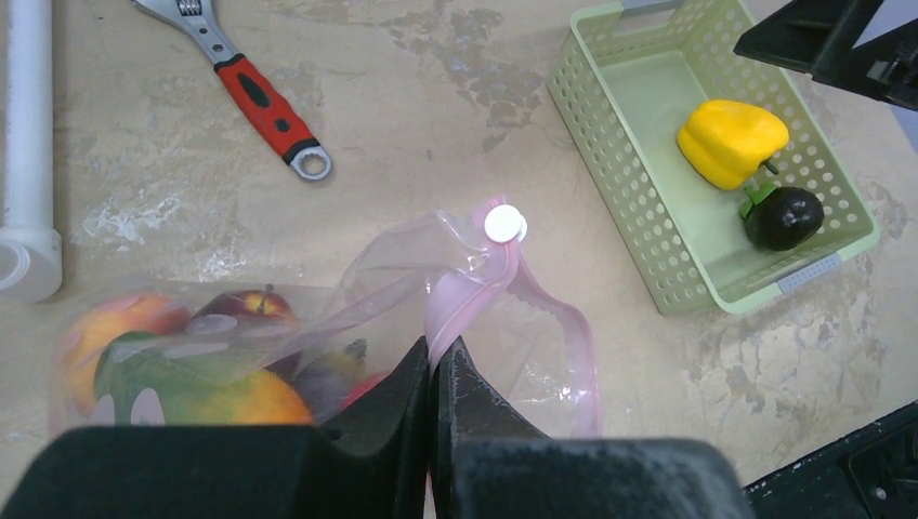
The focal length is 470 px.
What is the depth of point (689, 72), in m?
0.536
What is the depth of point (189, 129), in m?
0.387
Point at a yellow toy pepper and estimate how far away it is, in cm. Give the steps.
Pixel: (731, 134)
Endpoints: (694, 112), (774, 172)
Span in the image = √((774 − 694)² + (172 − 112)²) = 100 px
Physical span ≈ 10.3 cm
Distance = focal length × physical span ÷ span in the image = 470 × 10.3 ÷ 100 = 48.4 cm
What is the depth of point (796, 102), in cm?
45.0
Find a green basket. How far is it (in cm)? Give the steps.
Pixel: (632, 80)
Endpoints: (601, 192), (798, 93)
Span in the image = √((798 − 601)² + (192 − 93)²) = 220 px
Physical span ≈ 21.8 cm
Distance = focal length × physical span ÷ span in the image = 470 × 21.8 ÷ 220 = 46.6 cm
